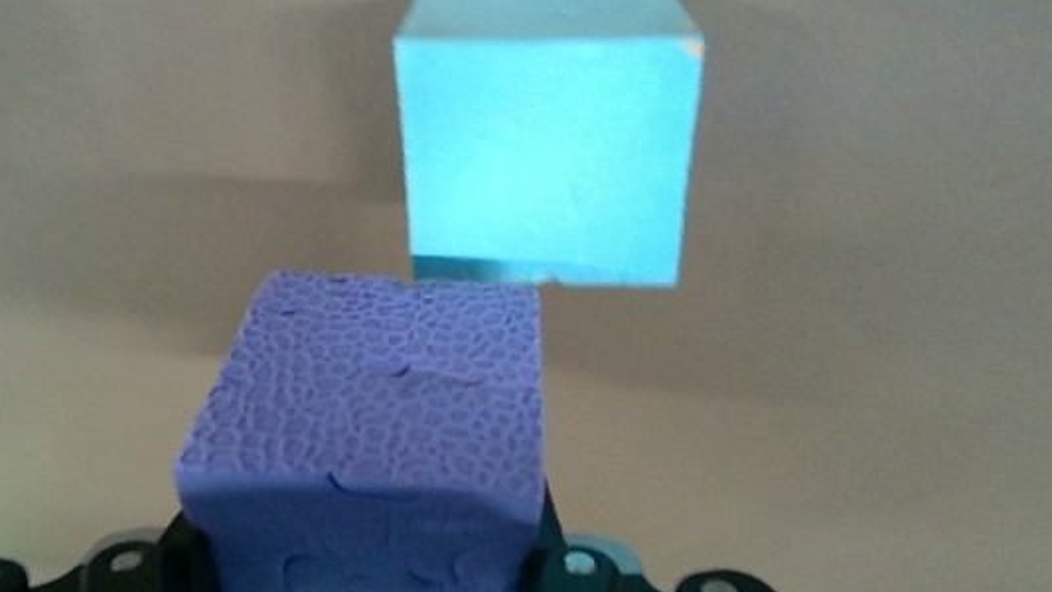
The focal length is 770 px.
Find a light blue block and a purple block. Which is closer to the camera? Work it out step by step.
Light blue block: at (549, 131), depth ≈ 15.8 cm
Purple block: at (372, 466), depth ≈ 11.6 cm
Depths: 11.6 < 15.8
Closer to the camera: purple block
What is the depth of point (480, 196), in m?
0.166
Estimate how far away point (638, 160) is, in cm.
15.9
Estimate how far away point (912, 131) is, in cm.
20.8
